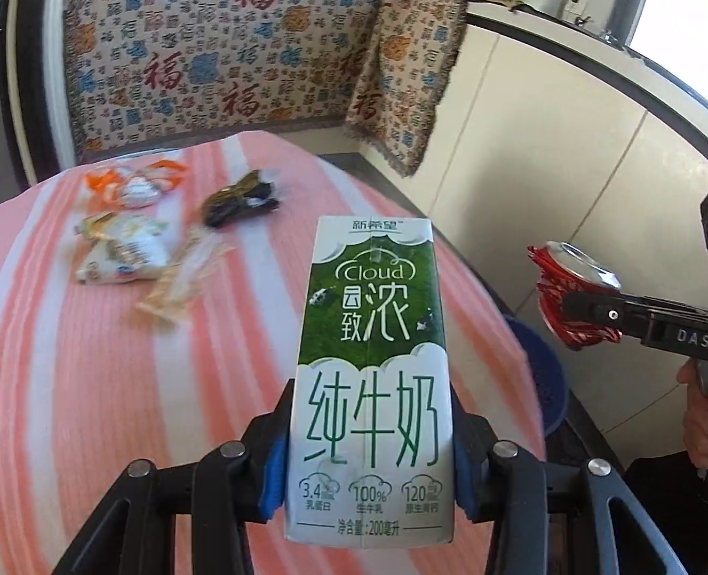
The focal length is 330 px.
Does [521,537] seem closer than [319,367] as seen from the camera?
Yes

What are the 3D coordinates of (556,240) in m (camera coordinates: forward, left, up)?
(0.624, -0.450, 0.108)

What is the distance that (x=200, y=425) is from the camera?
16.3 cm

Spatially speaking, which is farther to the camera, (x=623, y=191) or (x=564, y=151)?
(x=564, y=151)

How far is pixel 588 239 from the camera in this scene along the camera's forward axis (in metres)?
0.549

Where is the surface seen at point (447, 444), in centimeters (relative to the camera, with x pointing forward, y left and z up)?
(7.8, -2.5, -4.2)

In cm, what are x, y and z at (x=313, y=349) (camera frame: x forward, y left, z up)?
(9.6, 1.2, -1.8)

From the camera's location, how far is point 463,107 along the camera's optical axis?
2.454 ft

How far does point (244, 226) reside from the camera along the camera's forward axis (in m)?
0.280

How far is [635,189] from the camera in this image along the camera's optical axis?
423mm

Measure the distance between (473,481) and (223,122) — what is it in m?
1.083

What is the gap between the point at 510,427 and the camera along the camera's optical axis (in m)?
0.197

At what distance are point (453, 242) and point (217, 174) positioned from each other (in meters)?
0.758

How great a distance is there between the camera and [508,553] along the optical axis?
4.0 centimetres

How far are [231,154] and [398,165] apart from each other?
77.1 centimetres

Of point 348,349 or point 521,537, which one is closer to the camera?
point 521,537

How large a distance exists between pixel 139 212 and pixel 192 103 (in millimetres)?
739

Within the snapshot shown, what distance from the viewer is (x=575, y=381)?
2.094 feet

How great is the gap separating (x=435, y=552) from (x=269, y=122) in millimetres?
1124

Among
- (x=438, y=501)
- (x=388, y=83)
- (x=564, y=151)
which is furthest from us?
(x=388, y=83)

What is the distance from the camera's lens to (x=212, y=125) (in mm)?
863

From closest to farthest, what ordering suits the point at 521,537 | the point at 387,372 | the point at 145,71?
the point at 521,537 → the point at 387,372 → the point at 145,71
